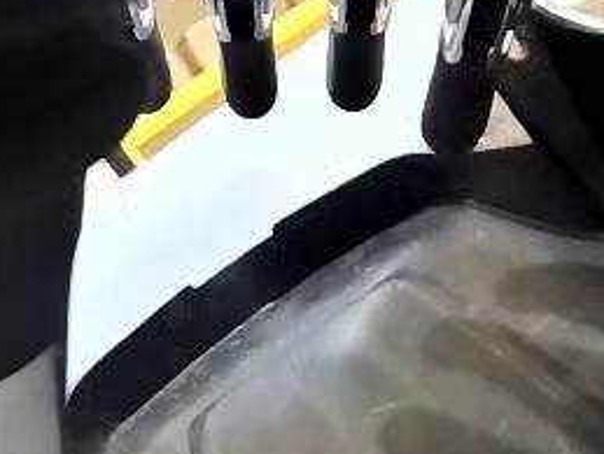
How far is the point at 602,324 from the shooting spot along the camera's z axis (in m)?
0.188

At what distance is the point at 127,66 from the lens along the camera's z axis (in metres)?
0.066

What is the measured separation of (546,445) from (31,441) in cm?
12.5

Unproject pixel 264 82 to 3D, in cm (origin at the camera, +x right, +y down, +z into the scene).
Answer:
(-0.9, -3.4, 17.1)

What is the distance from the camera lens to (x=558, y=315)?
0.201 metres

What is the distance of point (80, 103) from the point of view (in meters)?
0.063

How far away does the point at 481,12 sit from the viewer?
137 millimetres

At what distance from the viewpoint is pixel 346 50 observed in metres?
0.163

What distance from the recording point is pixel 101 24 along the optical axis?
6.2 centimetres

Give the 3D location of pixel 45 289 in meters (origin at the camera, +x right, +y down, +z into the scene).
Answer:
(-0.024, 0.006, 0.070)

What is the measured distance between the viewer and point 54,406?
0.079 m

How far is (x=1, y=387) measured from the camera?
0.072 m

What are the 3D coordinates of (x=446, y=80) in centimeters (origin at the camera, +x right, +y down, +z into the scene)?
(3.0, -3.1, 15.2)
